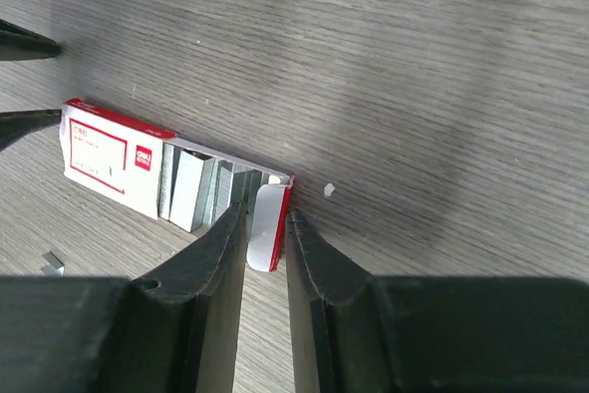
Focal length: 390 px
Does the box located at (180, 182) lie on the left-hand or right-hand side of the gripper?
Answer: left
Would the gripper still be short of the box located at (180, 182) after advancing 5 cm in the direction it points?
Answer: No
